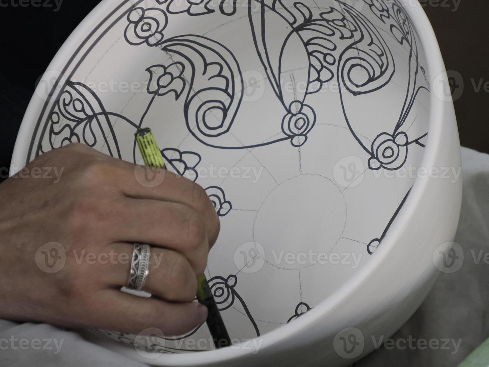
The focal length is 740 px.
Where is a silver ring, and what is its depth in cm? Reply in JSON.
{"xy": [138, 266], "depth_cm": 32.4}
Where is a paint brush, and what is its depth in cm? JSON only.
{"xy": [203, 284], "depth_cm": 37.2}
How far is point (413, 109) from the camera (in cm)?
40.4
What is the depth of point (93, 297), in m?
0.32
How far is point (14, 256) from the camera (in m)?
0.34
